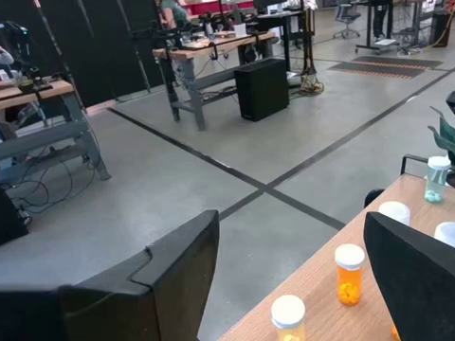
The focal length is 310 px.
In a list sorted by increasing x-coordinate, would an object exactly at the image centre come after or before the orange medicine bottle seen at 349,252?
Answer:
Before
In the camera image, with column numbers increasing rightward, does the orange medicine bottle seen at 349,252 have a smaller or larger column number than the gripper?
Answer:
Larger
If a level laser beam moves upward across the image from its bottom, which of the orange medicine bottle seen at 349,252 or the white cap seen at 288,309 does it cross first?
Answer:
The white cap
